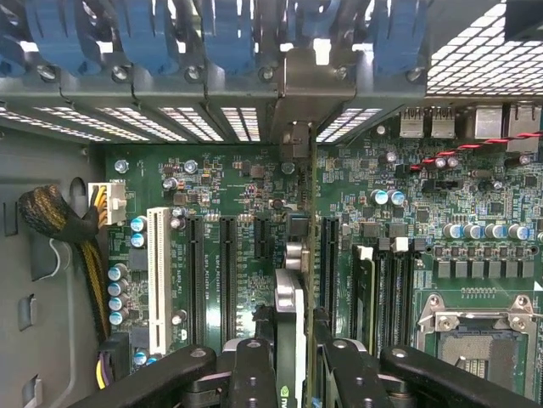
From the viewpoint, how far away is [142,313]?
20.6cm

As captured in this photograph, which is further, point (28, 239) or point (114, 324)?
point (114, 324)

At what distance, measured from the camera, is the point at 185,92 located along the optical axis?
0.307ft

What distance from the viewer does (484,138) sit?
175mm

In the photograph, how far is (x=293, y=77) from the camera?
9.3cm

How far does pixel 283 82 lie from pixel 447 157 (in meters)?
0.141

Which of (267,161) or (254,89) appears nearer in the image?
(254,89)

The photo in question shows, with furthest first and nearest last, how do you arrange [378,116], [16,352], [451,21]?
1. [16,352]
2. [378,116]
3. [451,21]

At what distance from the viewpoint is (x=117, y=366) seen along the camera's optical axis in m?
0.190

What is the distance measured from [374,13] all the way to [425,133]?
127 mm

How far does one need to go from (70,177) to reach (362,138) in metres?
0.166

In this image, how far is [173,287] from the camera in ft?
0.673

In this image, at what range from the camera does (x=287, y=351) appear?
131 mm

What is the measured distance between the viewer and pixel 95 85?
0.301 ft

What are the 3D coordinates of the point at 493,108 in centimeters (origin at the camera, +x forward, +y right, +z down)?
(17.3, 11.6, -5.2)

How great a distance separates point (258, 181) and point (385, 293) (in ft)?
0.341

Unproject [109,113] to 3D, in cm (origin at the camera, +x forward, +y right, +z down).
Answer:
(11.6, -5.6, -3.3)
